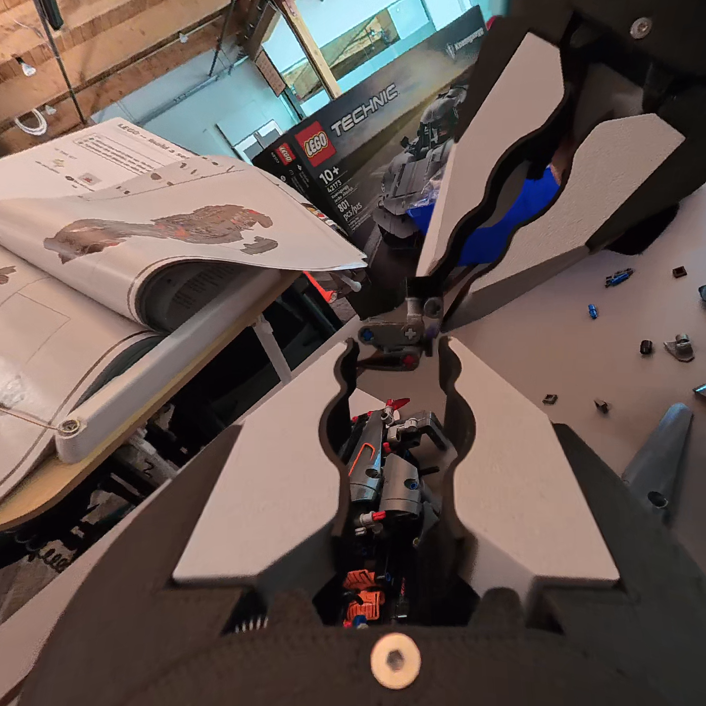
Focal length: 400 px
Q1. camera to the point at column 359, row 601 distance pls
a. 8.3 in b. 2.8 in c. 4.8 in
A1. a. 8.3 in

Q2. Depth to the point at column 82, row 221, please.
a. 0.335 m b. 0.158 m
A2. a. 0.335 m

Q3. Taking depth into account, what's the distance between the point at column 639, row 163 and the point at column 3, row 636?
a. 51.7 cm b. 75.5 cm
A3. b. 75.5 cm

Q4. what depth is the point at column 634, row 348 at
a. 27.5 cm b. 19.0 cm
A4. a. 27.5 cm

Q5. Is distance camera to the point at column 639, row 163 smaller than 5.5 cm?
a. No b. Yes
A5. a. No

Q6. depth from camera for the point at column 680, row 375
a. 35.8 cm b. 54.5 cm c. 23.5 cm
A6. c. 23.5 cm

